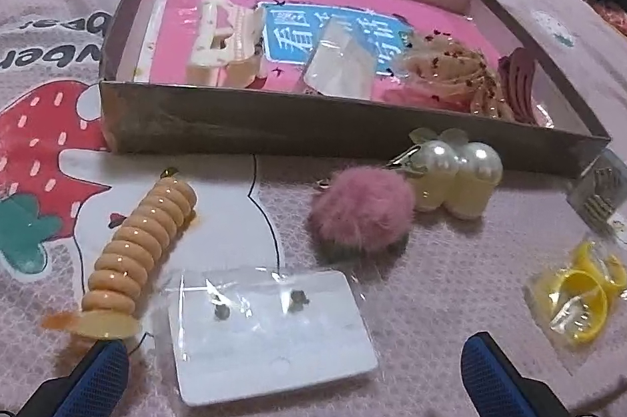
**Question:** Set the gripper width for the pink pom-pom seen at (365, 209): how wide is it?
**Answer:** Looks like 3.6 centimetres.

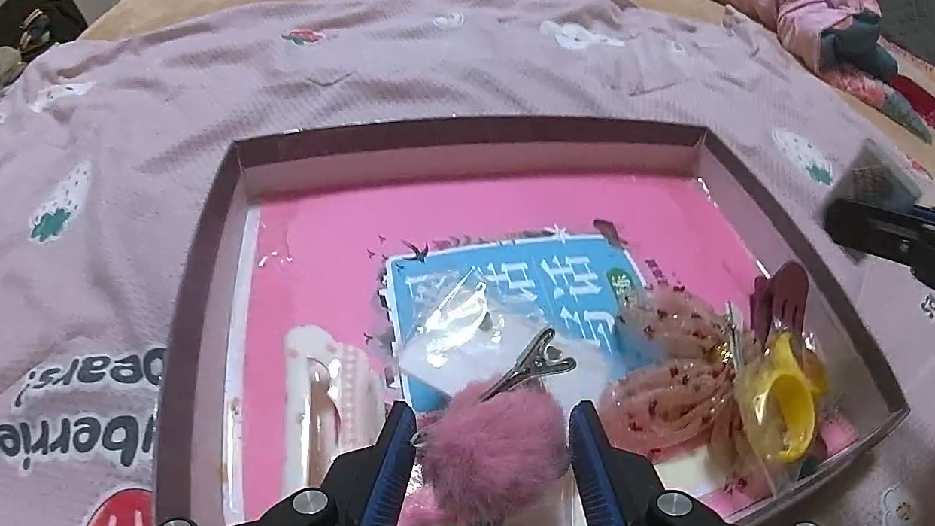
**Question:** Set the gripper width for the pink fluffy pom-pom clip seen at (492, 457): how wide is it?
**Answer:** Looks like 3.6 centimetres.

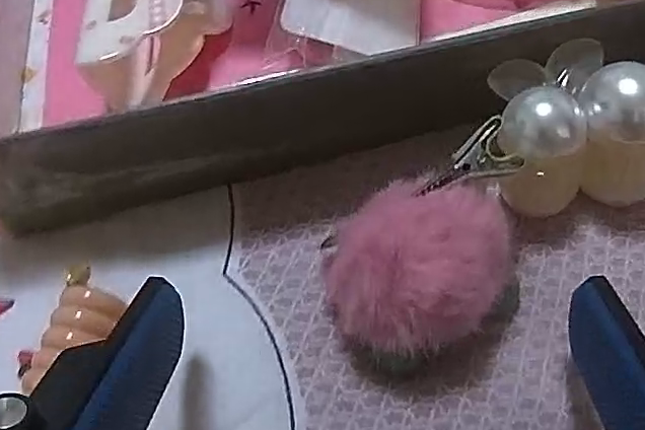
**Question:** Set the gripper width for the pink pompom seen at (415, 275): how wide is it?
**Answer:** Looks like 3.6 centimetres.

